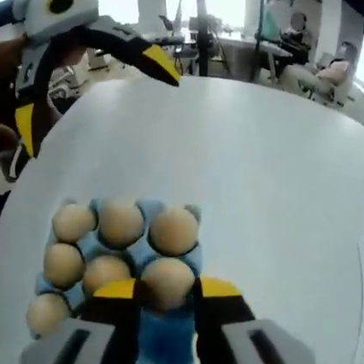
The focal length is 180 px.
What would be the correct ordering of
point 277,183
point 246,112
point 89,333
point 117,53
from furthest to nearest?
point 246,112 > point 277,183 > point 117,53 > point 89,333

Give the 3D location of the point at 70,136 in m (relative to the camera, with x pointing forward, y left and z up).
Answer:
(0.284, 0.207, 0.090)

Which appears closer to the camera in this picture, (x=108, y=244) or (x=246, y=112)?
(x=108, y=244)

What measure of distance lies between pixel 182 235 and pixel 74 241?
94 millimetres

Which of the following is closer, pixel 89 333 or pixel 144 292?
pixel 89 333

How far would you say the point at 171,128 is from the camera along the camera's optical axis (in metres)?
0.282

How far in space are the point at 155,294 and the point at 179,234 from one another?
0.159 feet

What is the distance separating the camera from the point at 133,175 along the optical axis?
0.220 metres

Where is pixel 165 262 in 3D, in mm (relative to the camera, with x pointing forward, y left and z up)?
(117, 11, -56)

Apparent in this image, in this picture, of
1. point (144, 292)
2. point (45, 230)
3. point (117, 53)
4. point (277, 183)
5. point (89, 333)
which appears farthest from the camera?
point (277, 183)

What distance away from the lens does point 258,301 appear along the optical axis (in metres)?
0.130

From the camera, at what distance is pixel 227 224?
0.181 meters

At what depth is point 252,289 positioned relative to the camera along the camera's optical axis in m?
0.139

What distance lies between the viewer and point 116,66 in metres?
3.055

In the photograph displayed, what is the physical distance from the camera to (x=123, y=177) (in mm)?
218

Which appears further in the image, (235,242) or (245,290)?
(235,242)

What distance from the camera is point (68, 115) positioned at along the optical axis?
339 mm

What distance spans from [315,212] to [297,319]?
0.136m

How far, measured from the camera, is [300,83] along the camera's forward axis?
4.480 feet

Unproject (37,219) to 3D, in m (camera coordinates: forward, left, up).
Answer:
(0.177, 0.188, -0.047)

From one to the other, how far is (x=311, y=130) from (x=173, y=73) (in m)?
0.344

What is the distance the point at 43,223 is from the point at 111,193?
101mm

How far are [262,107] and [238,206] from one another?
269 millimetres
